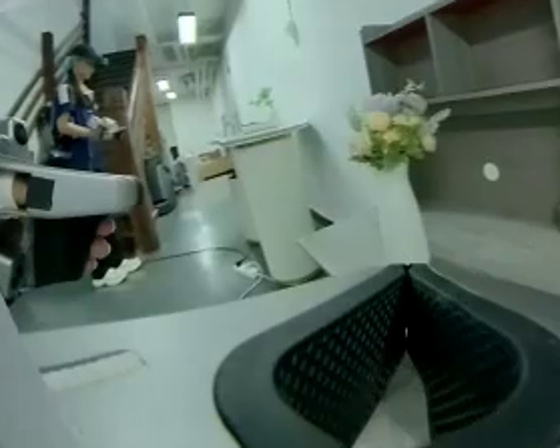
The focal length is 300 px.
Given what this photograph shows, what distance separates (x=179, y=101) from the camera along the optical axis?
4783 mm

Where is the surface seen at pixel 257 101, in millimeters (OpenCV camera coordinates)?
(-192, -831, 2092)

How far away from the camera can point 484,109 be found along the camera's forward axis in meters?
0.571

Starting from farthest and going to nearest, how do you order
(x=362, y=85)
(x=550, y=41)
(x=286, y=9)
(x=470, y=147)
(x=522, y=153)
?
(x=286, y=9)
(x=362, y=85)
(x=470, y=147)
(x=522, y=153)
(x=550, y=41)

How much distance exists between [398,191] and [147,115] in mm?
4212

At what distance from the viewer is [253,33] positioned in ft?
7.951

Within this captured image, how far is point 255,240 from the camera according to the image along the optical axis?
2.251m

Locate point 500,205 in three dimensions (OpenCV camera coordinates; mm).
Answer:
(555, -12, 653)

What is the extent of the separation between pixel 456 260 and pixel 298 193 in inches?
39.88

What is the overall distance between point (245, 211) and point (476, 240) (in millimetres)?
1703

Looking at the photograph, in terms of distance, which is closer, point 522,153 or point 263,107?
point 522,153

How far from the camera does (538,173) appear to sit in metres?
0.505

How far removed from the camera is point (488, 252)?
1.792 ft

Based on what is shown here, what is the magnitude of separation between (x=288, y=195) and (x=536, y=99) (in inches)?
46.31

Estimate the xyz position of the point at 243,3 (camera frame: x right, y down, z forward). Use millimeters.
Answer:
(-508, -2016, 2520)

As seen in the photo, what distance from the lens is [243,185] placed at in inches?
61.08

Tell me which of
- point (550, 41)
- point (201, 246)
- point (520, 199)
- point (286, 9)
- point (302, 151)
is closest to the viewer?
point (550, 41)

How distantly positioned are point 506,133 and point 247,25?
2.775 metres

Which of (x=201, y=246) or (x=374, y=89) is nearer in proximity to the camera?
(x=374, y=89)

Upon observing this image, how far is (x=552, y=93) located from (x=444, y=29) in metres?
0.293

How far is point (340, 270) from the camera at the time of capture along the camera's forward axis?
718mm

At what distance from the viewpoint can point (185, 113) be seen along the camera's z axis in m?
4.845

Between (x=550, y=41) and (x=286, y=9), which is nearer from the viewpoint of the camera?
(x=550, y=41)
